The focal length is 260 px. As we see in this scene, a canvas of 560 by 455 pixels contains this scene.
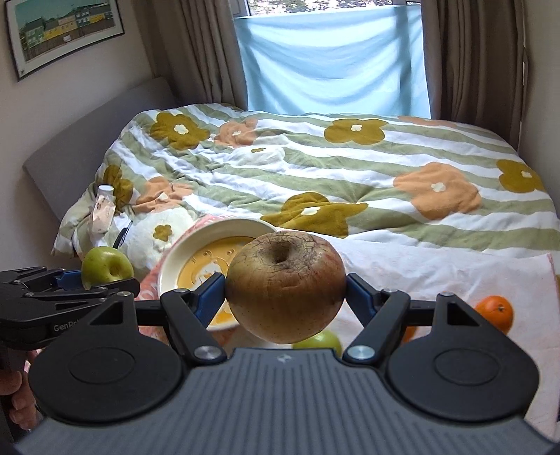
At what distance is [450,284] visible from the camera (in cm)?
28.8

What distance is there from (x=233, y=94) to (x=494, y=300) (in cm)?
169.1

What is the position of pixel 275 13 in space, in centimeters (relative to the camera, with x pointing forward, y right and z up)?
(119.2, -4.5, 118.2)

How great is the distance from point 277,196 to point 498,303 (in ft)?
2.29

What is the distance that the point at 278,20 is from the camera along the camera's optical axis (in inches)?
47.32

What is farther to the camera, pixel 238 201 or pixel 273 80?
pixel 273 80

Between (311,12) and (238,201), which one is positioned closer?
(238,201)

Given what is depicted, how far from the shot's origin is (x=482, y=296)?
0.842 feet

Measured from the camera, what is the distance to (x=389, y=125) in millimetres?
1008

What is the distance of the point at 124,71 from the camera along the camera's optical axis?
3.989 feet

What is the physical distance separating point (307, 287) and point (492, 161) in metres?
1.04

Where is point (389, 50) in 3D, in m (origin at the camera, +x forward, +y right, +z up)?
(1.129, 0.580, 0.898)

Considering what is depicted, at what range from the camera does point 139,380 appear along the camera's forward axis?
4.1 centimetres

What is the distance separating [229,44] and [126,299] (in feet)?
5.33

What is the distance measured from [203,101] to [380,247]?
5.005 ft

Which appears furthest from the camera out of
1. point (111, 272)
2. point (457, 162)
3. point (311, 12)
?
point (311, 12)

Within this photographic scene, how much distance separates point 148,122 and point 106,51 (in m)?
0.62

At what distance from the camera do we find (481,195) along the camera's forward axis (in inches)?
24.76

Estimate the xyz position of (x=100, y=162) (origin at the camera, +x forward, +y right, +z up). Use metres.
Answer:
(1.074, -0.929, 0.266)

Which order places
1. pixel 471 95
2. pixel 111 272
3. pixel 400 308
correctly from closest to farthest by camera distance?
1. pixel 400 308
2. pixel 111 272
3. pixel 471 95

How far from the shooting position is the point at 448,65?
37.53 inches

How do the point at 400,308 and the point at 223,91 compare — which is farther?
the point at 223,91

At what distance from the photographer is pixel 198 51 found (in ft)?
4.21
